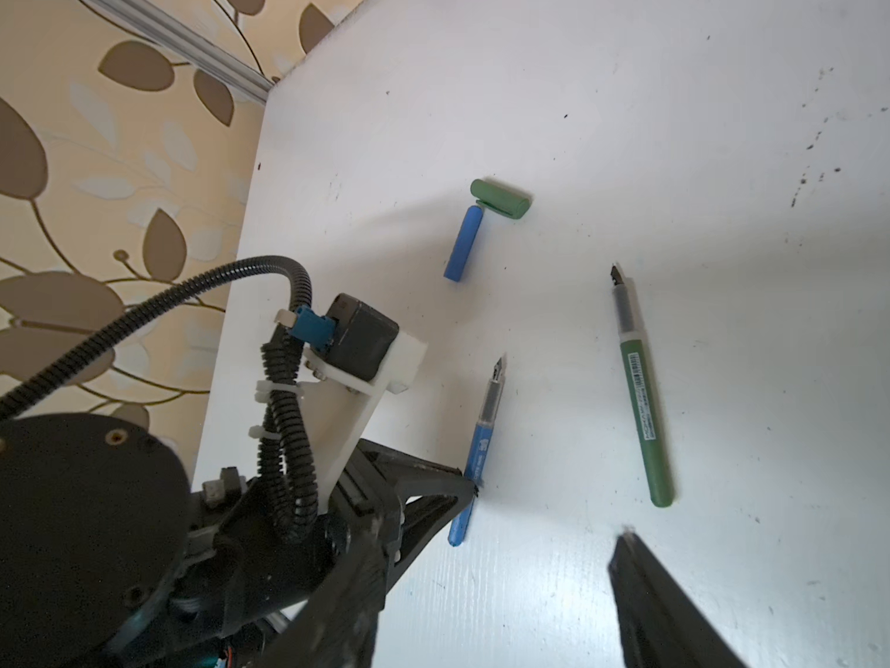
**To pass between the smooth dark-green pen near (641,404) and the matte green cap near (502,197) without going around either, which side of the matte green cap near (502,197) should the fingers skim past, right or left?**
right

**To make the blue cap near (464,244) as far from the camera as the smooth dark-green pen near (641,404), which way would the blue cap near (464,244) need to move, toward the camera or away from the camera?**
toward the camera

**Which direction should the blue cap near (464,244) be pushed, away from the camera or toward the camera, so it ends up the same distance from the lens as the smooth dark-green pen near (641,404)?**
toward the camera

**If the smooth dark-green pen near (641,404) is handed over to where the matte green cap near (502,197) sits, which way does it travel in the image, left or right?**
left

